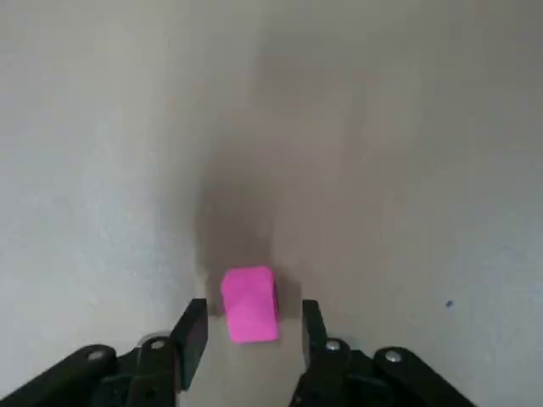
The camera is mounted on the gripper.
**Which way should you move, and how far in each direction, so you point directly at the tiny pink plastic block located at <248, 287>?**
Left by 0.3 cm, then up by 1.5 cm

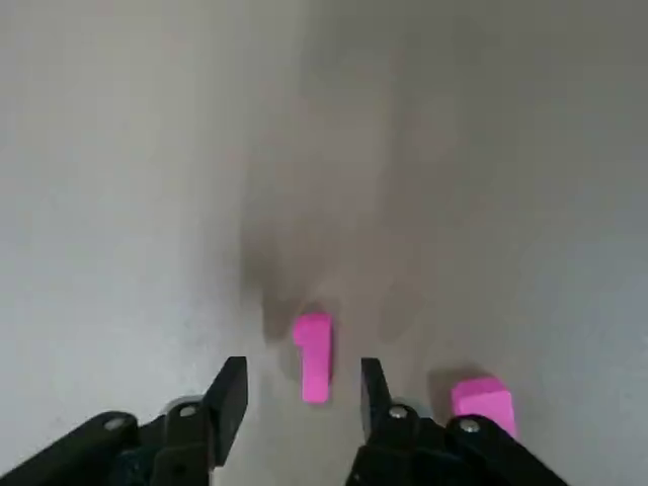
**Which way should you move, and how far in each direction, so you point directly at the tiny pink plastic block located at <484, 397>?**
Right by 7.7 cm, then down by 1.5 cm

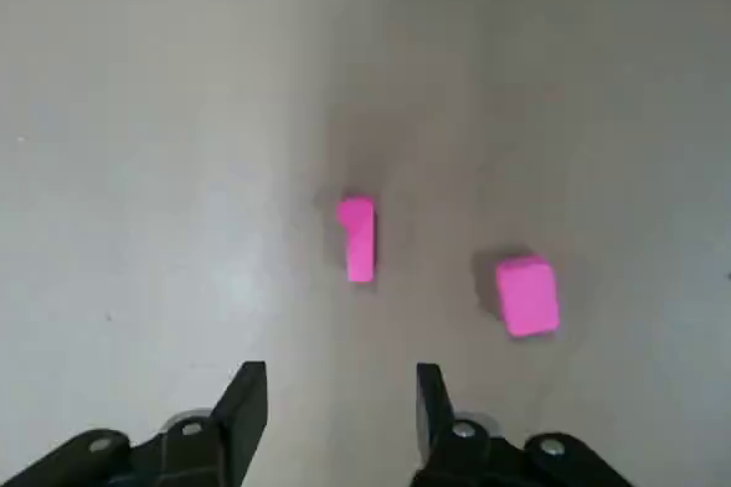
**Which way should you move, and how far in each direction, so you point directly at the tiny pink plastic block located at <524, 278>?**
Right by 7.6 cm, then up by 2.1 cm

